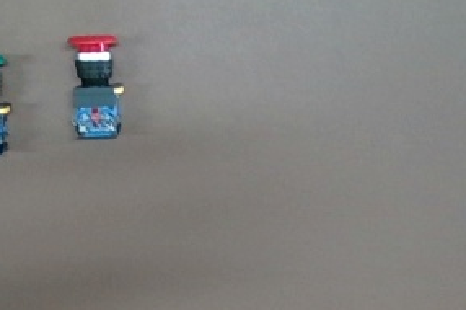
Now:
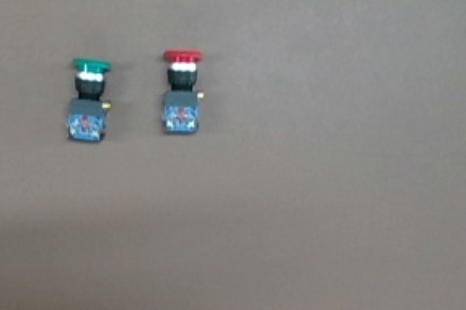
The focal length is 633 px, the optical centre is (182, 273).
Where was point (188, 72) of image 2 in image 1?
[100, 63]
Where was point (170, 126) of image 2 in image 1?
[84, 131]
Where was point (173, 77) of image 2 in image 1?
[82, 70]
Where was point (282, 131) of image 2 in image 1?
[224, 126]
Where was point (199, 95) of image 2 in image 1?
[117, 90]
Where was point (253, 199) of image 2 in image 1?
[195, 211]
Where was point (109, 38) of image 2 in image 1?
[1, 24]
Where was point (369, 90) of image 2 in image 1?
[327, 70]
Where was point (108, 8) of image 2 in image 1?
out of view
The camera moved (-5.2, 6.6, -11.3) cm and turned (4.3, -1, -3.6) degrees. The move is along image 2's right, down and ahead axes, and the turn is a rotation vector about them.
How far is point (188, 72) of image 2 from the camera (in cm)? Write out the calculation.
In image 1: (100, 63)
Lens distortion: small
Without the rotation = (100, 63) rotated by (-4.3, 1, 3.6) degrees = (124, 111)
Disparity in x = 124 − 188 = -64 px
Pixels from centre = 124 − 182 = -58 px
Depth = (focal length × move right − pixels from centre × move ahead) ÷ disparity = (633 × (-5.2) − (-58) × (-11.3)) ÷ (-64) = (-3291.6 − 655.4) ÷ (-64) = -3947 ÷ (-64) = 61.7 cm
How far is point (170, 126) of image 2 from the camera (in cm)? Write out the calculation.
In image 1: (84, 131)
Lens distortion: small
Without the rotation = (84, 131) rotated by (-4.3, 1, 3.6) degrees = (104, 175)
Disparity in x = 104 − 170 = -66 px
Pixels from centre = 104 − 182 = -78 px
Depth = (focal length × move right − pixels from centre × move ahead) ÷ disparity = (633 × (-5.2) − (-78) × (-11.3)) ÷ (-66) = (-3291.6 − 881.4) ÷ (-66) = -4173 ÷ (-66) = 63.2 cm
